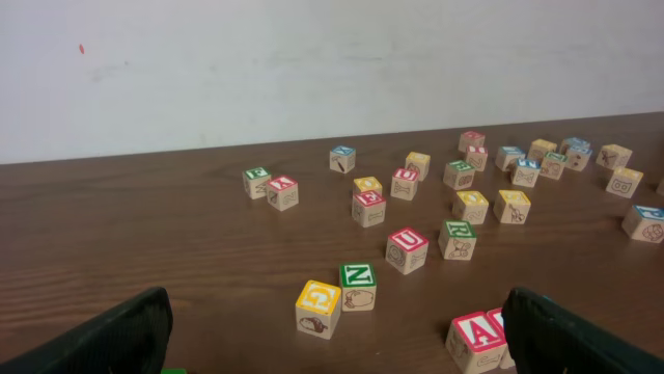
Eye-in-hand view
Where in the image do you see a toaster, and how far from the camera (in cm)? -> no toaster in this image
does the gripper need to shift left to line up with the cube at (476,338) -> no
